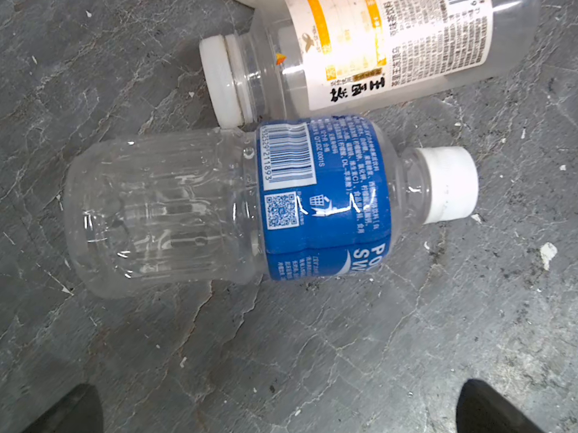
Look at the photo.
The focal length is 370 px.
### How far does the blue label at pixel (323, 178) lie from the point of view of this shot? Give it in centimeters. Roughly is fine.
Roughly 13 centimeters.

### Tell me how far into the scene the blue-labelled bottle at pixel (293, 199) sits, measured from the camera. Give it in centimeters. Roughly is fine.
The blue-labelled bottle at pixel (293, 199) sits about 13 centimeters away.

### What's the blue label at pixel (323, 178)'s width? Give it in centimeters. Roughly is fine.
Something like 5 centimeters.

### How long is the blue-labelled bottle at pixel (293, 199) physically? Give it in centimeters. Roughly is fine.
It comes to about 16 centimeters.

